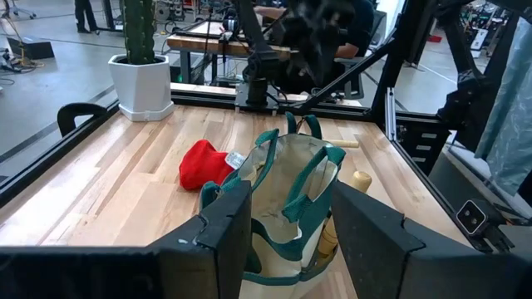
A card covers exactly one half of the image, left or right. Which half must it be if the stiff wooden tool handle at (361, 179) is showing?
left

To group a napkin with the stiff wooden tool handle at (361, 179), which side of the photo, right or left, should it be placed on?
right

